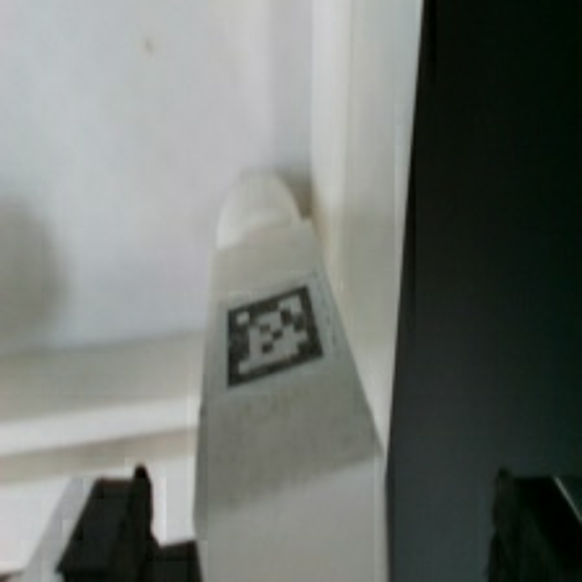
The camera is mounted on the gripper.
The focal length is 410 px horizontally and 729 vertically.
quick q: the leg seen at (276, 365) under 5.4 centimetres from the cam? no
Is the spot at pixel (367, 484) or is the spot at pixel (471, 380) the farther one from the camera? The spot at pixel (471, 380).
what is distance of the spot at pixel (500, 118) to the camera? About 16.0 centimetres from the camera.
